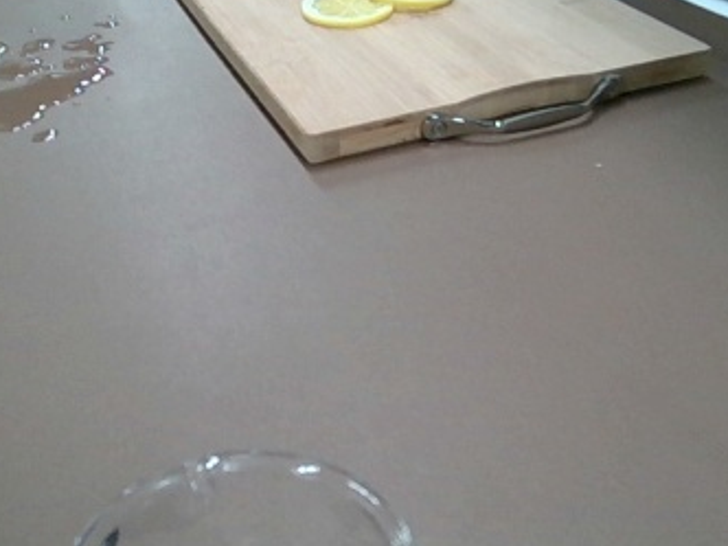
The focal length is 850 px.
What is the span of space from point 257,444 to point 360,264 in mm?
102

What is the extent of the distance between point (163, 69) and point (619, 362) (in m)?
0.344

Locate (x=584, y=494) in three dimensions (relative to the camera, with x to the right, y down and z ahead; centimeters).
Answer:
(6.5, 6.6, 25.2)

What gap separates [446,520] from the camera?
9.63 inches

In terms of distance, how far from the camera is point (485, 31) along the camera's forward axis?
501 mm

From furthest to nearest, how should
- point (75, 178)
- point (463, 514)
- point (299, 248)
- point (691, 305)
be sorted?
point (75, 178)
point (299, 248)
point (691, 305)
point (463, 514)

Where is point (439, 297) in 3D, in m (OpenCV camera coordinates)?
(0.029, 0.009, 0.329)

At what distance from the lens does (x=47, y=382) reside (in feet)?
0.971

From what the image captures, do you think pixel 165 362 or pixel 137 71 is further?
pixel 137 71

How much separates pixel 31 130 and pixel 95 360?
0.207 meters

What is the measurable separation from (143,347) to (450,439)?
0.387 ft

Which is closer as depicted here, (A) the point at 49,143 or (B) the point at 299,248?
(B) the point at 299,248

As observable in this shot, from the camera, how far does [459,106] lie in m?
0.429

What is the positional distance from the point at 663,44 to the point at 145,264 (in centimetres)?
31.1

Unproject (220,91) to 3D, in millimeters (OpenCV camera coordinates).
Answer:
(-83, -105, 488)

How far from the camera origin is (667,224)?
366 mm

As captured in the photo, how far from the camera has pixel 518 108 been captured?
1.464 feet

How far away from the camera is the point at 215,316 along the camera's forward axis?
0.322 metres

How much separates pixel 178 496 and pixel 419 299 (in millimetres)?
193

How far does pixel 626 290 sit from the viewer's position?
1.083 feet

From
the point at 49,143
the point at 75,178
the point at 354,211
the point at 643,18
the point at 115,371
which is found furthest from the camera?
the point at 643,18

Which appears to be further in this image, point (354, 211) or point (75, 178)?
point (75, 178)

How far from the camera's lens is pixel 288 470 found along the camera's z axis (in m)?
0.146
